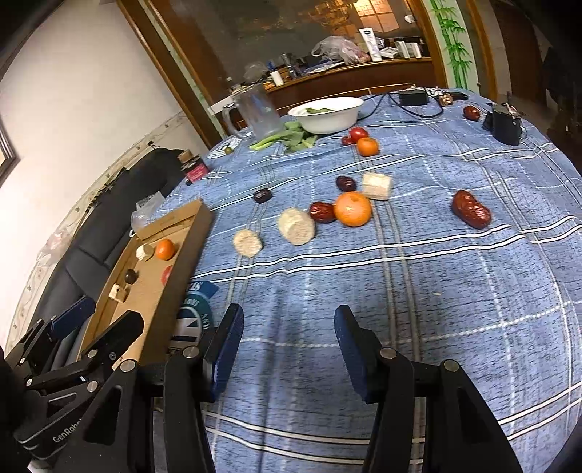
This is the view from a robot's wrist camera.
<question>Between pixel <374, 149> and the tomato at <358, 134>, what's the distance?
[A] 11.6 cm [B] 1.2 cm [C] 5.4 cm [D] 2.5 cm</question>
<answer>C</answer>
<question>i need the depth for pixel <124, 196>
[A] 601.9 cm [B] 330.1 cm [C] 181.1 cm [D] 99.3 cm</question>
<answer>D</answer>
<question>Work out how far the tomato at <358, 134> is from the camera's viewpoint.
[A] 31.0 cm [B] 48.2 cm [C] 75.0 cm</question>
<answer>A</answer>
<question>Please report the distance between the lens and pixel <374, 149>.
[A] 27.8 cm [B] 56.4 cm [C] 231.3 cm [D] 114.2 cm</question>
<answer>A</answer>
